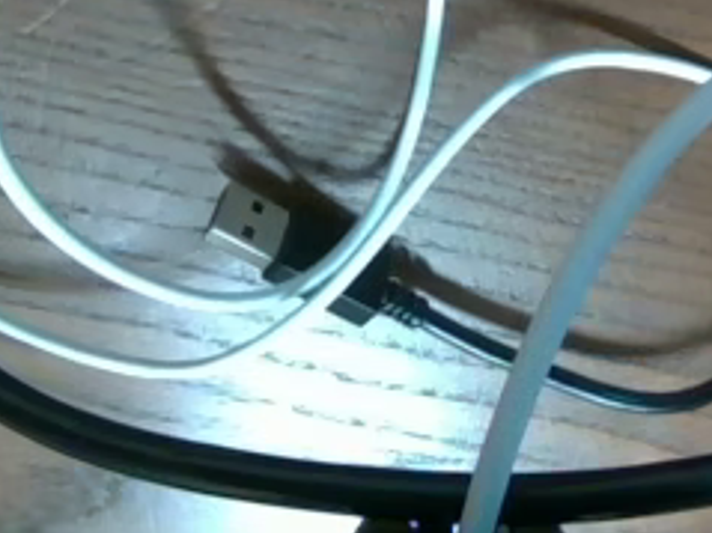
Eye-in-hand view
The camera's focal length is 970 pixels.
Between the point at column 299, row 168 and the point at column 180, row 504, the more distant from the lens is the point at column 180, row 504.
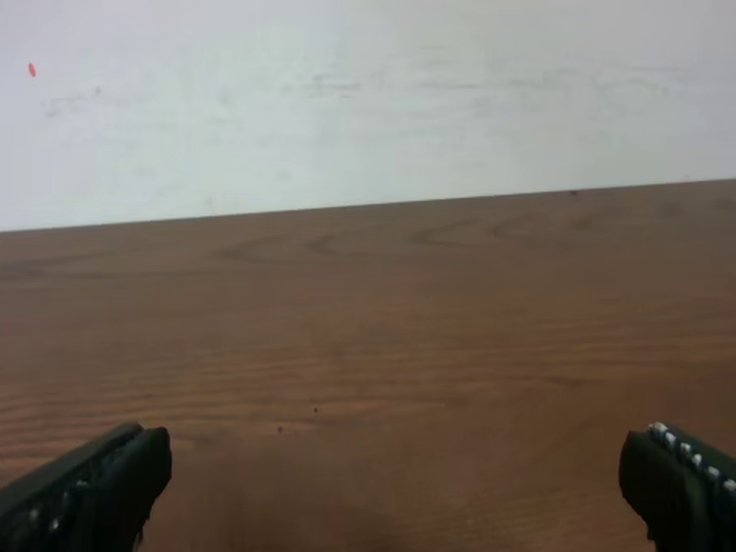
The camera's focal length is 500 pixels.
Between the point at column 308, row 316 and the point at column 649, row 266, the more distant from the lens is the point at column 649, row 266.
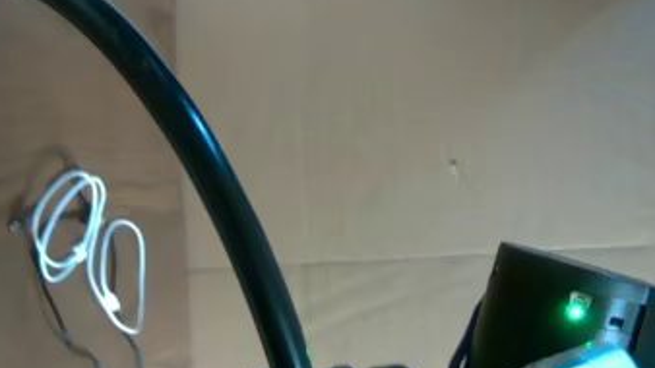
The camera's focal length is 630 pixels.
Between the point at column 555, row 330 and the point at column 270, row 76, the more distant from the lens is the point at column 270, row 76.
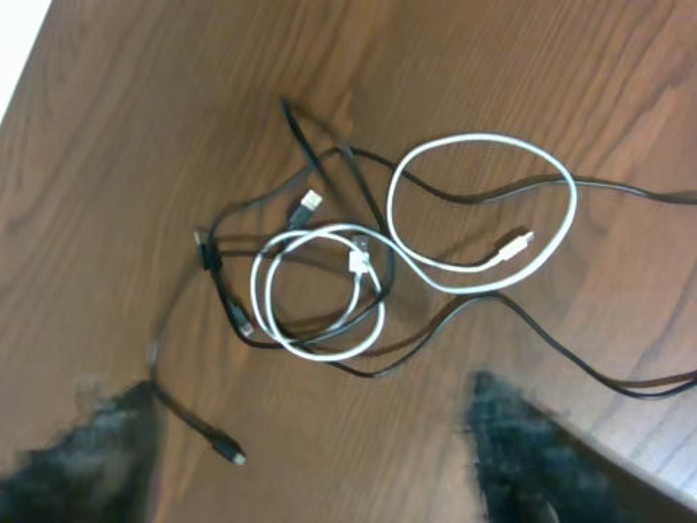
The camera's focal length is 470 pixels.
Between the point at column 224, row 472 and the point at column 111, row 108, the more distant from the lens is the point at column 111, row 108.
